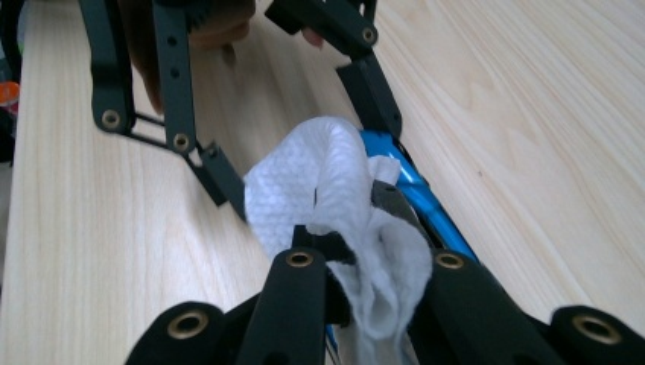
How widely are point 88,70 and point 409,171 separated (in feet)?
0.636

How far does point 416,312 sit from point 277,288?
27 millimetres

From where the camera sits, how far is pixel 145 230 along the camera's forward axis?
14.9 cm

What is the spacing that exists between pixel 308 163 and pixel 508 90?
6.30 inches

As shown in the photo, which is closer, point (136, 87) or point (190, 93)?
point (190, 93)

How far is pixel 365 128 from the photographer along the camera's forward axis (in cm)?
15.9

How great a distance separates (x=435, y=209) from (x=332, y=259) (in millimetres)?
71

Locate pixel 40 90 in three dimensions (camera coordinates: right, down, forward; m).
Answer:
(-0.160, -0.052, 0.187)

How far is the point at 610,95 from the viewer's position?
19.2 cm

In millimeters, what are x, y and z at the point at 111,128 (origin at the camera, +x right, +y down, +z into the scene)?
(-69, -18, 108)

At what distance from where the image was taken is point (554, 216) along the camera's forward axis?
155 mm

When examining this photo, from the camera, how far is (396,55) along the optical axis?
0.205m

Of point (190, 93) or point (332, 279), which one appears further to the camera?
point (190, 93)

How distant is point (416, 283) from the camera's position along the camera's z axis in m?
0.063

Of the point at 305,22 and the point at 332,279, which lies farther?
the point at 305,22

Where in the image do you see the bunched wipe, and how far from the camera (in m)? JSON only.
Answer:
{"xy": [343, 212], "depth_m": 0.075}

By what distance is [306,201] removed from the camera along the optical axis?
0.301 feet

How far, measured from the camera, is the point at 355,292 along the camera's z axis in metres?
0.069

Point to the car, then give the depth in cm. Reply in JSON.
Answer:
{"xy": [419, 198], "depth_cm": 13.3}
